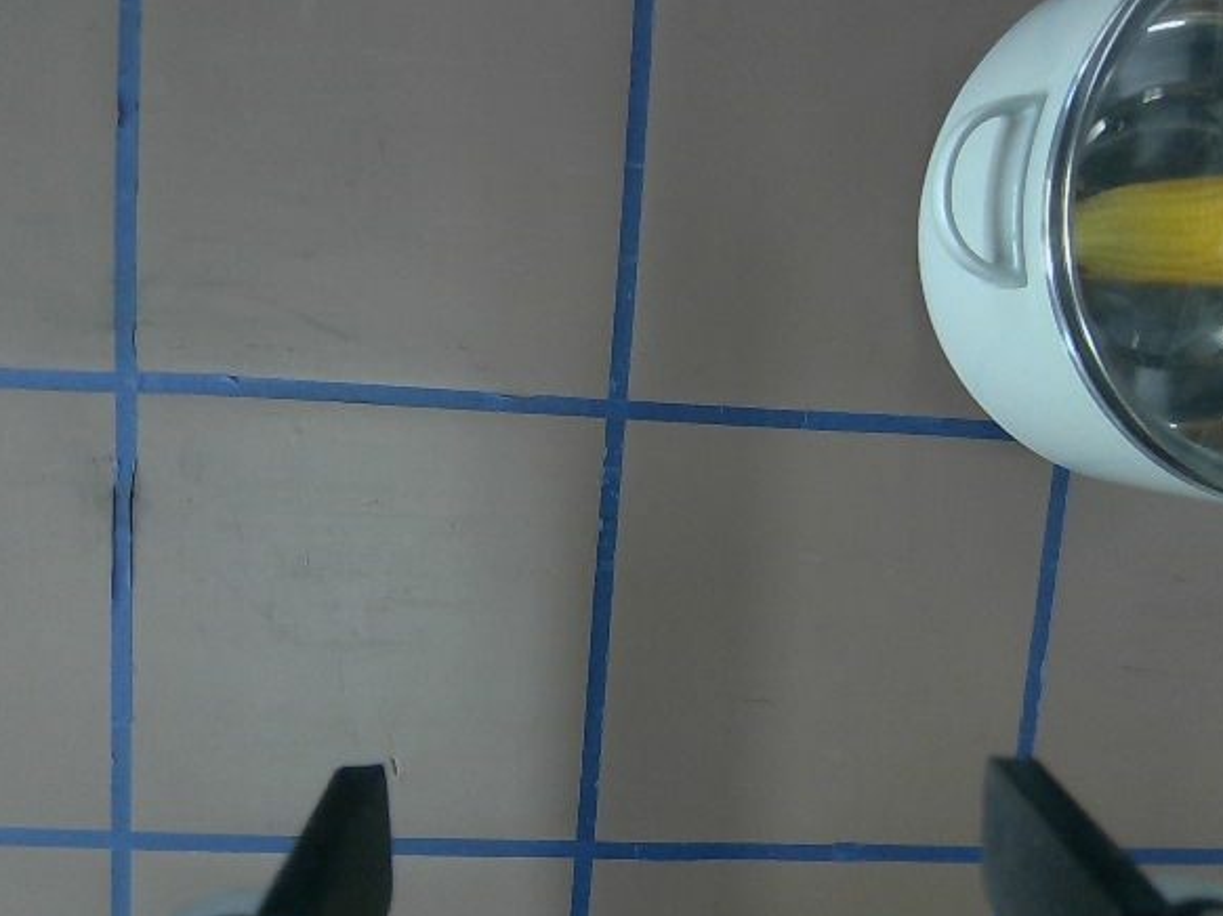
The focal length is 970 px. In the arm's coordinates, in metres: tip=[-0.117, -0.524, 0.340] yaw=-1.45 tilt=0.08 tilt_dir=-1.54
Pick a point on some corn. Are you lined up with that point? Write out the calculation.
Corn: pixel (1182, 230)
Going straight down, the gripper lands at: (577, 473)
Offset right in the image ≈ 0.257 m
Offset up in the image ≈ 0.114 m
Image right, in the arm's axes = (cos(yaw), sin(yaw)) = (cos(-1.45), sin(-1.45)) = (0.121, -0.993)
Image up, in the arm's axes = (-sin(yaw), cos(yaw)) = (0.993, 0.121)
Move = offset right · image right + offset up · image up = 0.257 · (0.121, -0.993) + 0.114 · (0.993, 0.121) = (0.144, -0.241) m
Target = tip + move = (-0.117, -0.524) + (0.144, -0.241) = (0.027, -0.765) m
Distance to move = √(0.144² + (-0.241)²) = 0.281 m
Lined up (within 0.02 m)? 0.281 ≥ 0.02, so no
